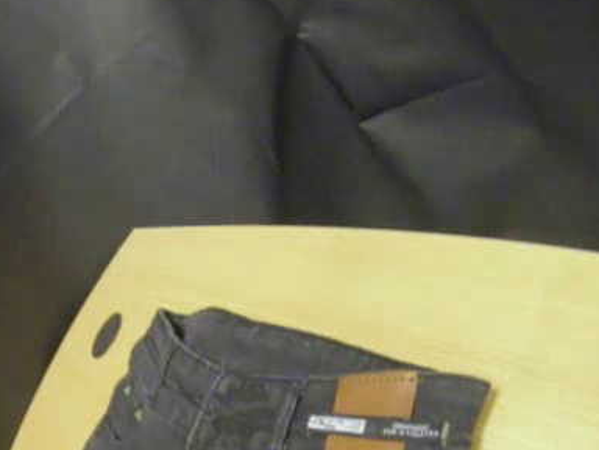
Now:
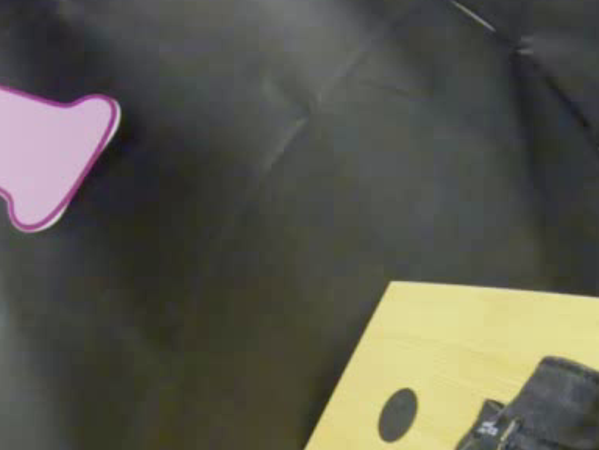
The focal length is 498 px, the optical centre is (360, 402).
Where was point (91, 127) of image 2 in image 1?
out of view
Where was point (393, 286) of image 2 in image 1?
[134, 233]
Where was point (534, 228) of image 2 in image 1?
[268, 190]
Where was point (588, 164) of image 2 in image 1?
[345, 138]
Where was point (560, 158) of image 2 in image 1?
[311, 129]
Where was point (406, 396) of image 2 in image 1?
[115, 319]
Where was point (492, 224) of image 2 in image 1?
[227, 182]
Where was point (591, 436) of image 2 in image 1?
moved
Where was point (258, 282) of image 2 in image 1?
[12, 223]
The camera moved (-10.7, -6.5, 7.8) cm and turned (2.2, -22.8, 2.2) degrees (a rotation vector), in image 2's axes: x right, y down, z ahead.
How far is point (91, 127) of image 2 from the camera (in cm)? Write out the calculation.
Match in image 1: out of view, so can't triangulate
Depth by eye ~ 36.8 cm
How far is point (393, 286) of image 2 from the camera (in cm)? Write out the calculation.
Match in image 1: (134, 233)
Lens distortion: too large to triangulate
Depth by eye ~ 60.8 cm
